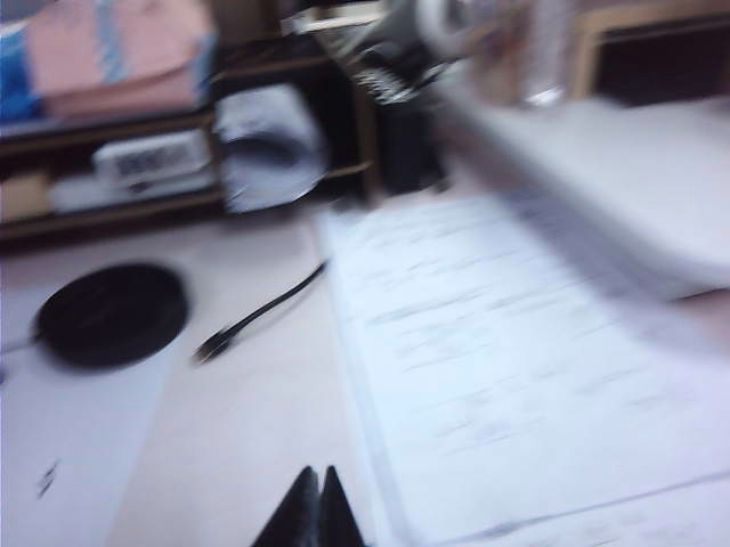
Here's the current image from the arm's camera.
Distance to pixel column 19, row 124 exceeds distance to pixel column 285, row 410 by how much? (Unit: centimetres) 7.8
